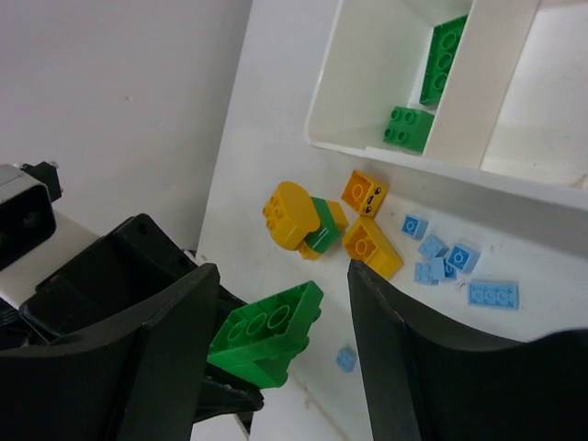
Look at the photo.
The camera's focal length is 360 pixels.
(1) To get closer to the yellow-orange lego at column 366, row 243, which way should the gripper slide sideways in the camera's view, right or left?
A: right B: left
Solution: A
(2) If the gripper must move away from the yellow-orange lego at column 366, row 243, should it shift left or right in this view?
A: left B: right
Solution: A
